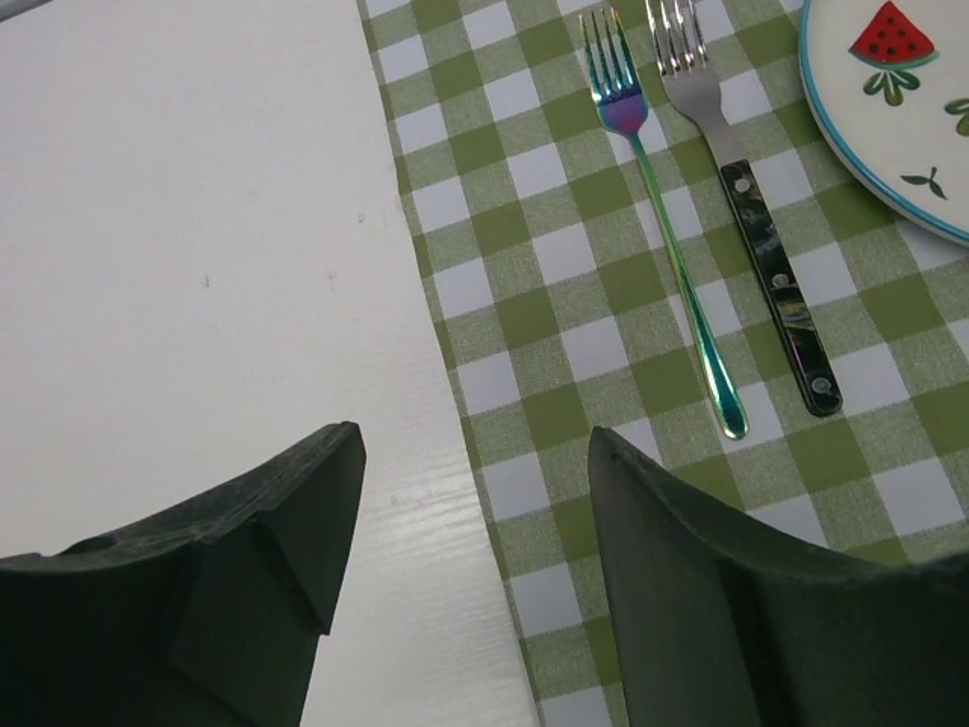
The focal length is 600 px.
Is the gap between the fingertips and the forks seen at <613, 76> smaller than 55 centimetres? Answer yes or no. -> yes
